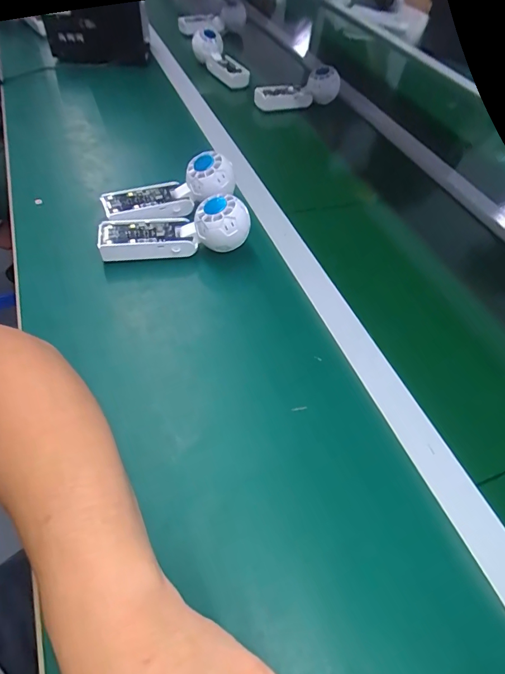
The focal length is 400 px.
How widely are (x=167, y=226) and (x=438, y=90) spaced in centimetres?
117.0

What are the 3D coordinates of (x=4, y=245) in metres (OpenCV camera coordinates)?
(-0.690, -0.254, 1.110)

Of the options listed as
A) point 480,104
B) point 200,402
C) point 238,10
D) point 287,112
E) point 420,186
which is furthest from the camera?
point 420,186

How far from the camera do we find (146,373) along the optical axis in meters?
0.37

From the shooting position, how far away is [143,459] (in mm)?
328

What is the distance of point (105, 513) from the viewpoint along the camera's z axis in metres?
0.22

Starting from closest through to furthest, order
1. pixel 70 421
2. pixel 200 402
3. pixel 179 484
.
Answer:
pixel 70 421
pixel 179 484
pixel 200 402

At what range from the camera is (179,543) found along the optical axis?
30.6 centimetres

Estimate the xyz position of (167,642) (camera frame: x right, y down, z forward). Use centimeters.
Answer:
(-4.0, 14.3, 18.7)

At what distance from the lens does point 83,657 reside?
178 mm

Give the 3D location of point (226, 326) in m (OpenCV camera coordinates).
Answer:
(-0.027, -0.011, 0.420)

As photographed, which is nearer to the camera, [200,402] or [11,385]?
[11,385]

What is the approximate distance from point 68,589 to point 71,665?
0.098ft

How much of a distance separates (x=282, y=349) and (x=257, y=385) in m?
0.05

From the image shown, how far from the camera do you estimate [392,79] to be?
5.046 ft

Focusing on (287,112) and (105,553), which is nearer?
(105,553)

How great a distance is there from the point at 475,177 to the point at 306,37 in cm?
92.1

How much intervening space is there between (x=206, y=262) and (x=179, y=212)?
0.08m

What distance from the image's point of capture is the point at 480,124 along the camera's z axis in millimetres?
1262

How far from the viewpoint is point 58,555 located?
7.96 inches

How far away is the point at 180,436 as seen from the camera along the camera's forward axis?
33.8 cm

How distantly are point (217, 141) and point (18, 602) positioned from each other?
0.76 metres
